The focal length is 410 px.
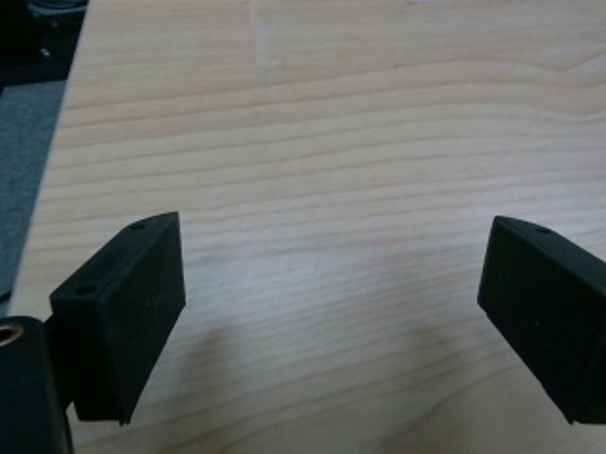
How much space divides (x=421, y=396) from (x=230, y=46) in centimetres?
15.5

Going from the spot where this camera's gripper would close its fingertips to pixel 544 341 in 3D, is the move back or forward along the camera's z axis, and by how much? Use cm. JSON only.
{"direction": "back", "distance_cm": 3.4}

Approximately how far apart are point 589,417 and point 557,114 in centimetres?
12.0

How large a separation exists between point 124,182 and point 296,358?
0.276 ft

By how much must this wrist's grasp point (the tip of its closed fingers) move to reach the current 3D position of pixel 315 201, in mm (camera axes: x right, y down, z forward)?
(-4, -15, 22)

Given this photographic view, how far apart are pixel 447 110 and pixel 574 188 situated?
0.050 metres

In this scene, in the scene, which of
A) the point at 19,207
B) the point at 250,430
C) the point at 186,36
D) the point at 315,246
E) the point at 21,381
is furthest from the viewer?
the point at 19,207

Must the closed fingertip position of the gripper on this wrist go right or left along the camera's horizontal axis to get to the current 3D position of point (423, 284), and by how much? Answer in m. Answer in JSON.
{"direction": "right", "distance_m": 0.027}

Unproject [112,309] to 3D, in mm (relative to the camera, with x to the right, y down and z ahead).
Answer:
(-31, 13, 66)

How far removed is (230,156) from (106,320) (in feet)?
0.295

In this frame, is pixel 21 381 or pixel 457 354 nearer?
pixel 21 381

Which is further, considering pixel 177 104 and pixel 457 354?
pixel 177 104

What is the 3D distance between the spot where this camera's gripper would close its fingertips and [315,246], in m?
0.014

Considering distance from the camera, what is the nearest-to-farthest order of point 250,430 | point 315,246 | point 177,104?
1. point 250,430
2. point 315,246
3. point 177,104

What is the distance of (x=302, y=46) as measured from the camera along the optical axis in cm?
17.6

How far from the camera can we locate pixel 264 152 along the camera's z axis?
146 mm

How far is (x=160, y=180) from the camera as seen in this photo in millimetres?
140

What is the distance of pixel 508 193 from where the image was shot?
0.443ft

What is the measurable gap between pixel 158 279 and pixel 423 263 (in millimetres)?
76

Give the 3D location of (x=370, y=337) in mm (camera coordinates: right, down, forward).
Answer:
(18, 30, 111)

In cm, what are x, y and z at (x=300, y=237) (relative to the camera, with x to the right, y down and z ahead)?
(-0.1, 0.3, 12.8)

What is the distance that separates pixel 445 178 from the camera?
0.138 metres

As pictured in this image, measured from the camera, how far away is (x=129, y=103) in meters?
0.160

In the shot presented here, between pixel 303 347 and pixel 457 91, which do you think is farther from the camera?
pixel 457 91

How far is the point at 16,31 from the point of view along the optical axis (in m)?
1.171

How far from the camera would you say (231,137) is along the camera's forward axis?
0.149 meters

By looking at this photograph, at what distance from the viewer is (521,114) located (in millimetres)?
153
